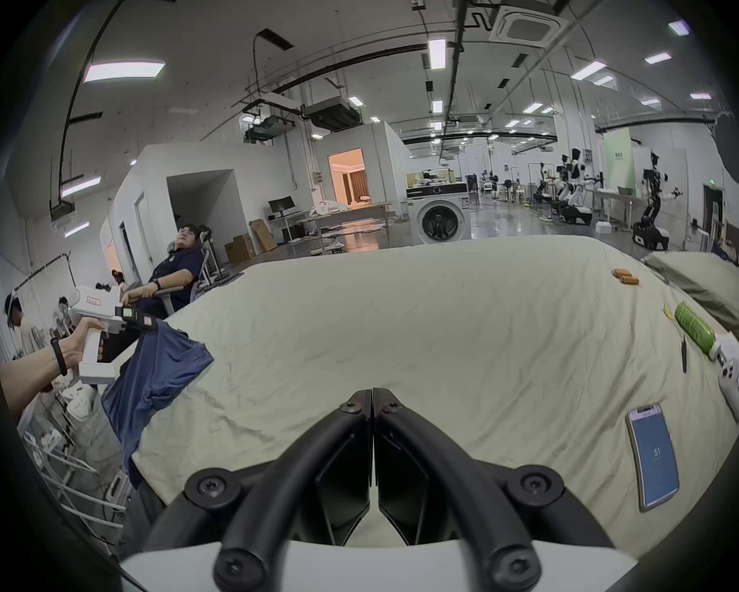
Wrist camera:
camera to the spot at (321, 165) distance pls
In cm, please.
658.1

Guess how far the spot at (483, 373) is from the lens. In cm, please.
31.7

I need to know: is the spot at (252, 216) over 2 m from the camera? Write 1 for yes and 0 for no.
1

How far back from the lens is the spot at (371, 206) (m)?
2.094

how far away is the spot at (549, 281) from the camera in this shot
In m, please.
0.506

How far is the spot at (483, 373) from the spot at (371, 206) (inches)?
80.1

